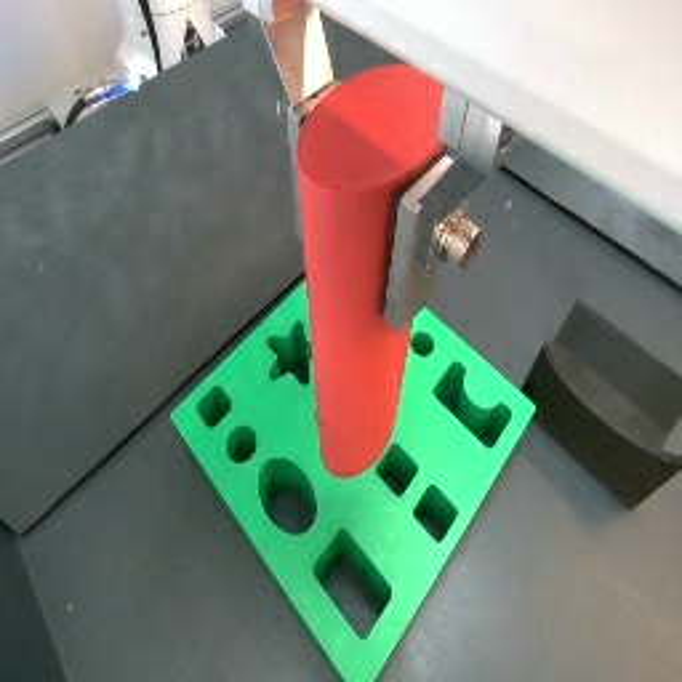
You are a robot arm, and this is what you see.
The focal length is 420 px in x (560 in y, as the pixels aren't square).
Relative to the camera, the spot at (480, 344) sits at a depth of 45.4 centimeters.
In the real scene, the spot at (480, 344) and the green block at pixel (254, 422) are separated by 25.2 centimeters, point to point.
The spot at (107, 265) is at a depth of 39.0 centimeters.
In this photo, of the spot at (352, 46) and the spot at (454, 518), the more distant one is the spot at (352, 46).
